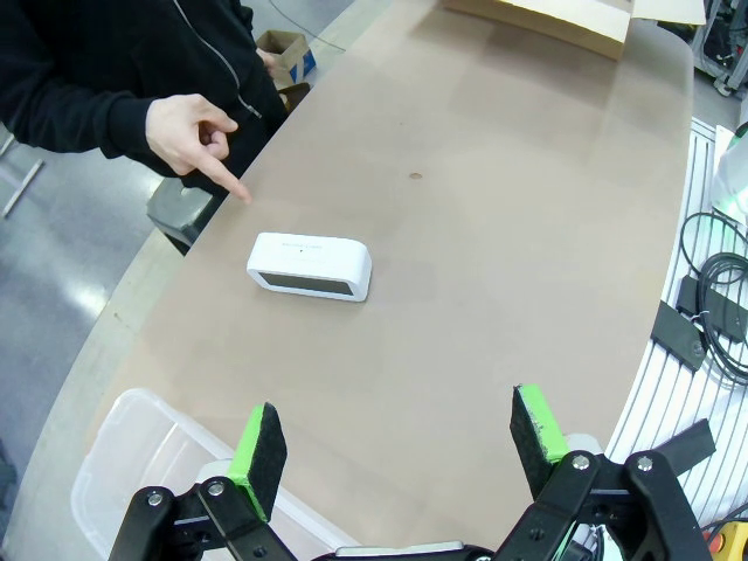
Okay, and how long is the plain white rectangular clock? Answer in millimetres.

140 mm.

